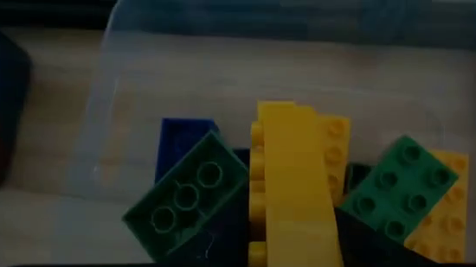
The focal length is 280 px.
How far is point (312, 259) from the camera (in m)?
0.070
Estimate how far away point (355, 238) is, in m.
0.070
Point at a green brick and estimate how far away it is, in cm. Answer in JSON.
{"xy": [406, 184], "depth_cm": 12.7}
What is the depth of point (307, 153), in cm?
9.7
